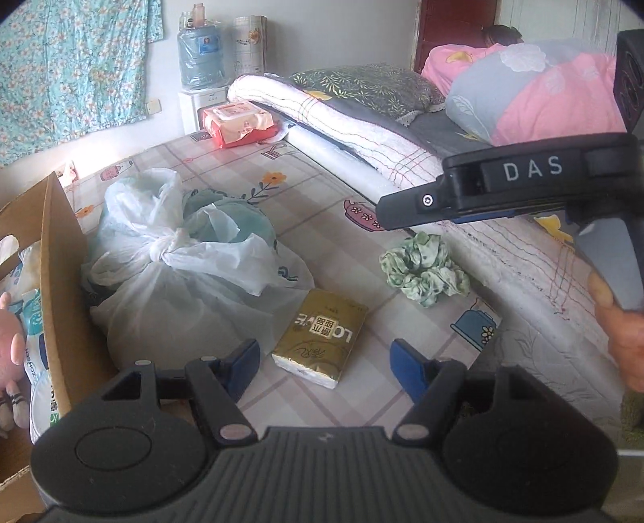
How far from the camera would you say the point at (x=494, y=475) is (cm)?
4.1 cm
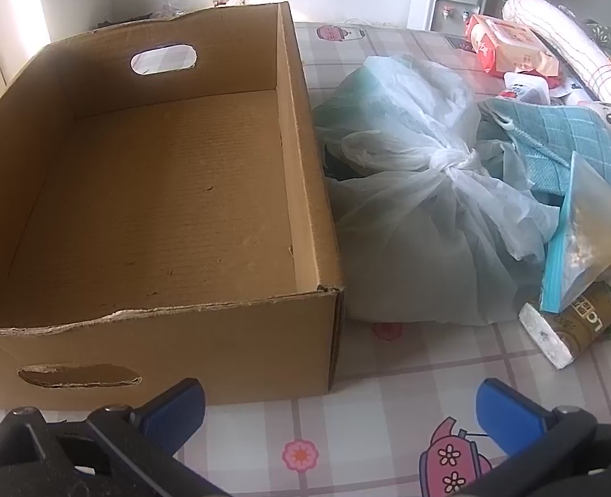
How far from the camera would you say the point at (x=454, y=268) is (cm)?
25.9 cm
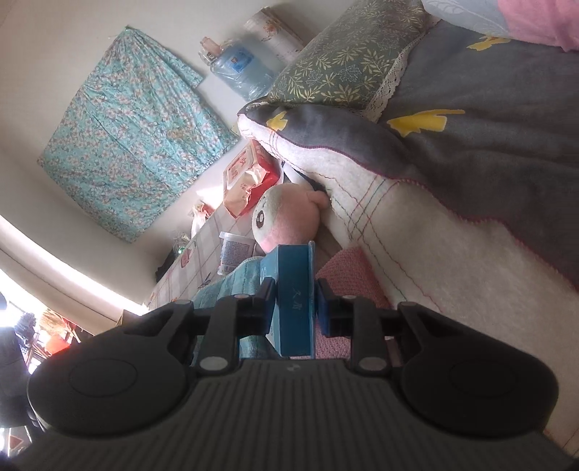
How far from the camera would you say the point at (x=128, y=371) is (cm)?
4.6 cm
